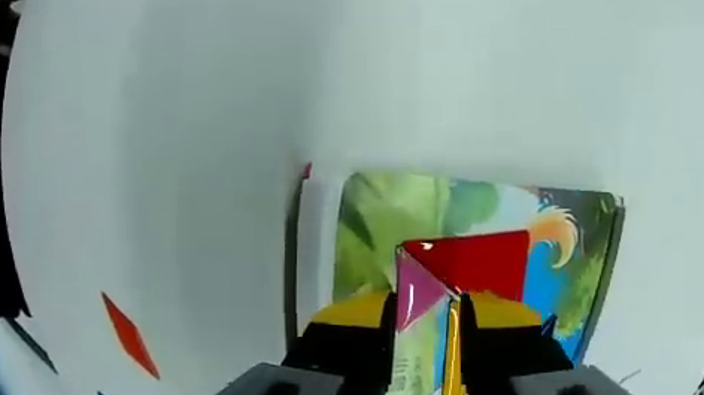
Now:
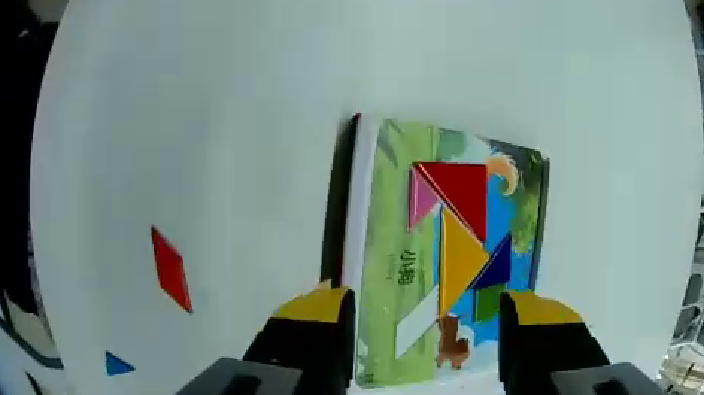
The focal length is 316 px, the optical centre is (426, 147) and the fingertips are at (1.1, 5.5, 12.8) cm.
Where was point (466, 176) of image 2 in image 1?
[494, 251]
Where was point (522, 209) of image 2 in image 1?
[577, 282]
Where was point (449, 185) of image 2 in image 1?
[465, 268]
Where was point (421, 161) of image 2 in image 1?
[417, 238]
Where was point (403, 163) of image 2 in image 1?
[384, 243]
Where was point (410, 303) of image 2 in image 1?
out of view
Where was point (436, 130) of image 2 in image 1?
[444, 184]
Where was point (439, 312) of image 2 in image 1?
out of view
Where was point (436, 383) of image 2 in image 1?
out of view
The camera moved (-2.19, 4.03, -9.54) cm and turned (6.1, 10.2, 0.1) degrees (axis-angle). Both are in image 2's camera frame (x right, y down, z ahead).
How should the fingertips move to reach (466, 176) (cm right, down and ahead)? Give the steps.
Match in image 1: (494, 251)
Lens distortion: small
Corrected for the turn = (494, 251) rotated by (-6.1, -10.2, -0.1) degrees = (438, 287)
Shift in y = 287 − 176 = 111 px
Pixels from centre = 287 − 147 = 140 px
Depth = (focal length × move down − pixels from centre × move ahead) / shift = (316 × 4.03 − 140 × (-9.54)) / 111 = (1273.48 − (-1335.6)) / 111 = 2609.08 / 111 = 23.5 cm
Right of the camera = (x − centre x) × depth / focal length = (466 − 426) × 23.5 / 316 = 3.0 cm
Down from the camera = (y − centre y) × depth / focal length = (176 − 147) × 23.5 / 316 = 2.2 cm
From the fingertips = (right, down, depth) − fingertips = (3.0, 2.2, 23.5) − (1.1, 5.5, 12.8) = (1.9, -3.3, 10.7) cm
Is that point where the fingertips would close? no
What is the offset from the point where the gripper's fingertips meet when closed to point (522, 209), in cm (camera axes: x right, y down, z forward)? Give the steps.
Match in image 1: (577, 282)
Lens distortion: too large to triangulate
Depth ≈ 25.0 cm
Right of the camera ≈ 8.0 cm
Down from the camera ≈ 5.1 cm
From the fingertips = (right, down, depth) − fingertips = (8.0, 5.1, 25.0) − (1.1, 5.5, 12.8) = (6.9, -0.4, 12.2) cm
Is that point where the fingertips would close? no
